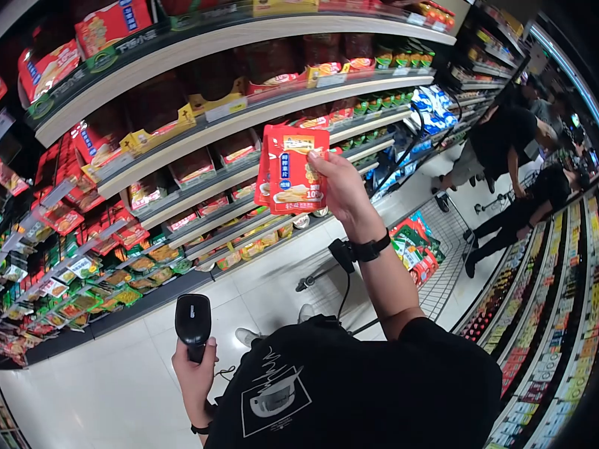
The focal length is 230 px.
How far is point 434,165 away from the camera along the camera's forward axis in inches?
90.33

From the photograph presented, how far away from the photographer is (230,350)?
126.8cm

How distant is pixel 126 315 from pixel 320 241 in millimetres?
1541

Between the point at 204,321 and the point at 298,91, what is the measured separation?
0.55 meters

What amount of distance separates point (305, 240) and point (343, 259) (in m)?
1.19

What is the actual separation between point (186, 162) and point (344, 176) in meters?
0.46

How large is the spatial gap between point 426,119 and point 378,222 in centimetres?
96.3

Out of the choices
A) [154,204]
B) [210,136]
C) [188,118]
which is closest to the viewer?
[188,118]

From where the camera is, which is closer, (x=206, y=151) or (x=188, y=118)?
(x=188, y=118)

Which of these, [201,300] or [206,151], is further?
[206,151]

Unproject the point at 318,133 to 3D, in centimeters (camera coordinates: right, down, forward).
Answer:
(3.8, -16.8, 40.3)

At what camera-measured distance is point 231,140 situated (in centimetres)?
61.1

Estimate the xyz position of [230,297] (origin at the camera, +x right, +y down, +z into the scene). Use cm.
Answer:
(-46.6, 50.4, 146.3)

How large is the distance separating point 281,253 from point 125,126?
52.62 inches

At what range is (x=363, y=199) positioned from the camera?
0.38 m

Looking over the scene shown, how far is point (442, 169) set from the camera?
2258 millimetres

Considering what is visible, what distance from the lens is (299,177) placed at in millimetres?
414

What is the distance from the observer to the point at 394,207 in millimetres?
2067

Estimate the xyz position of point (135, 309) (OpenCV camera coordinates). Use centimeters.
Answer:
(-119.8, 64.0, 128.8)

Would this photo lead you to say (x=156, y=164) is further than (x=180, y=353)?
Yes

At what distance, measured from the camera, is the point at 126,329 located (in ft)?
3.84

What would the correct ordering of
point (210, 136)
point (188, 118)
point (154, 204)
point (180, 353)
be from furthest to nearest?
point (154, 204) → point (210, 136) → point (188, 118) → point (180, 353)

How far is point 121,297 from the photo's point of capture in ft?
3.14
